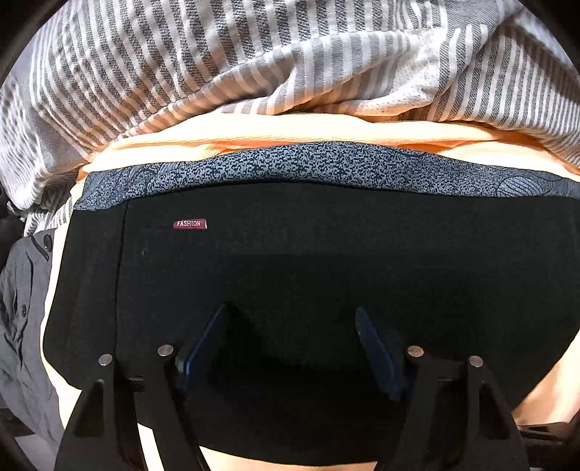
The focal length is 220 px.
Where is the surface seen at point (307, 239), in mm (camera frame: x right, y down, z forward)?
(8, -4, 120)

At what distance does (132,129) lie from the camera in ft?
0.49

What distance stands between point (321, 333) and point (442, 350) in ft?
0.26

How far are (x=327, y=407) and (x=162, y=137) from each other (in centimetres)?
22.7

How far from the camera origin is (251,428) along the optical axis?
0.09 meters

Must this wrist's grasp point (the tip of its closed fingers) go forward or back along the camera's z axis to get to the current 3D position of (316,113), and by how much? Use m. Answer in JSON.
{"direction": "forward", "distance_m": 0.026}

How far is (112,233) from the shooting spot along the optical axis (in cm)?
12.0

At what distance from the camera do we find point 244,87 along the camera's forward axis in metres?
0.14

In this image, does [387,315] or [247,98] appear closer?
[387,315]

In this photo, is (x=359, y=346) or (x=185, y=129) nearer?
(x=359, y=346)

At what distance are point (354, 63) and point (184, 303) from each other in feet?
0.60

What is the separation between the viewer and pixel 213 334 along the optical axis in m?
0.09

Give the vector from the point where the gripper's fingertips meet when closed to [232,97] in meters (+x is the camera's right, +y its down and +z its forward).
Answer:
(-0.047, -0.152, 0.014)

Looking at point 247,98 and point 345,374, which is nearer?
point 345,374

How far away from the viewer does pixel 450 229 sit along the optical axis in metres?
0.12

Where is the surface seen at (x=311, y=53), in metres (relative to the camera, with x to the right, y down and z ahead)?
(0.012, -0.122, 0.103)

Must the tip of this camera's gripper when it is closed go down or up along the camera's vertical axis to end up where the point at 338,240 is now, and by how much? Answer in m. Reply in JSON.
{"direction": "up", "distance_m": 0.038}

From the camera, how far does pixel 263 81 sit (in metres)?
0.13

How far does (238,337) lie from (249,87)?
169 millimetres

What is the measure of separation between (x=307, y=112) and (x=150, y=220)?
143 millimetres

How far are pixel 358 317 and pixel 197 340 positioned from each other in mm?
76

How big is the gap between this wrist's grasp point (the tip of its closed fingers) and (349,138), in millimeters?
124

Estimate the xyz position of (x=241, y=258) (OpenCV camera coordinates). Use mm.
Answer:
(-27, 6, 117)

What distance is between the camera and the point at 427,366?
0.07 metres

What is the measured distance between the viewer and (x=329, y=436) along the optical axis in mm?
90
